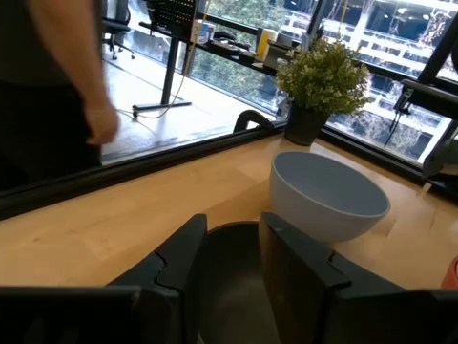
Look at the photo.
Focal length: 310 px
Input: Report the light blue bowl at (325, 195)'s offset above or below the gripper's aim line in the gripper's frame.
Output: The up/down move of the end effector in its own frame that lines it up with the light blue bowl at (325, 195) is 13.1 cm down.
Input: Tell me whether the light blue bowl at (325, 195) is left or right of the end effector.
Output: The lateral correction needed for the light blue bowl at (325, 195) is to the right.
